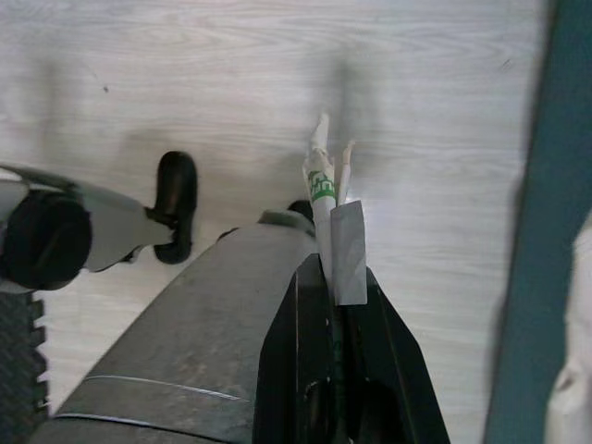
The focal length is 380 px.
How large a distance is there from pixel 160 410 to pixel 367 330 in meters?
0.060

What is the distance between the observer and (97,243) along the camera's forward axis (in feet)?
1.306

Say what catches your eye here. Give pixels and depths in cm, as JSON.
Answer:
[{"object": "flattened wrapper", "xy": [336, 230], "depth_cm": 7.9}]

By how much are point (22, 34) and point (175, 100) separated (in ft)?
0.871

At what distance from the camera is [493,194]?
1.855ft

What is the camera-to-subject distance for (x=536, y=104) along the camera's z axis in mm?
539

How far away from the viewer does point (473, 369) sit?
23.66 inches

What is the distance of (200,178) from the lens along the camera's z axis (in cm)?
59.5

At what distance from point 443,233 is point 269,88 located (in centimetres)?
34.5

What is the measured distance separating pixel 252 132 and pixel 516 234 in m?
0.432

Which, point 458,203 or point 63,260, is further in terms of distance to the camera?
point 458,203

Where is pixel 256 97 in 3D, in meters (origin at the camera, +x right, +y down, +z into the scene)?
(-0.061, -0.179, 0.566)

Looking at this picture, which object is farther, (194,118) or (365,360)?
(194,118)

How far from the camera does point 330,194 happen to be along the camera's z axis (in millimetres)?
107

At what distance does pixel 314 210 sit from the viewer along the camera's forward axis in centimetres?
10.3

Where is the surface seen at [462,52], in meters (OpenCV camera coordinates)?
(0.237, -0.237, 0.539)

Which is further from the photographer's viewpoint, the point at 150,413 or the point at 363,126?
the point at 363,126

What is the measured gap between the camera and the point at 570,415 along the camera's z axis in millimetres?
346
